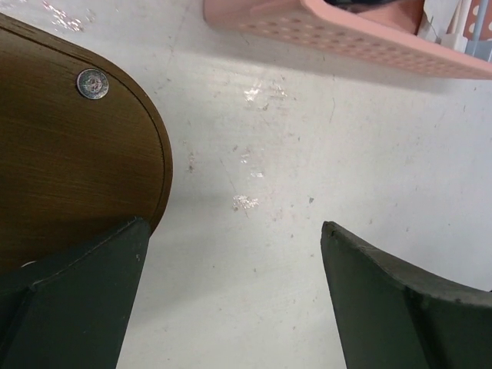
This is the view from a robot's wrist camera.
From the hand's current position, the pink basket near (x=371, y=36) is to the right.
To be level with the pink basket, the gripper must still advance 5.7 cm.
